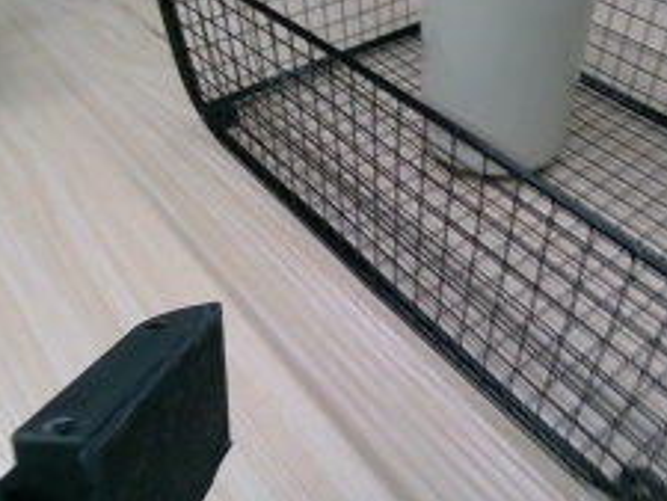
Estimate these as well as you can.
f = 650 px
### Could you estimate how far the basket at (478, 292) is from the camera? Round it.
11 inches

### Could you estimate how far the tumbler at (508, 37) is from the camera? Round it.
11 inches

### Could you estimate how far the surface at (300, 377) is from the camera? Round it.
10 inches

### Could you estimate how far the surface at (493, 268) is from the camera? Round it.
11 inches

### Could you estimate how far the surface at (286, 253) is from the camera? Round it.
12 inches

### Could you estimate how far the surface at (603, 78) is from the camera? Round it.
16 inches

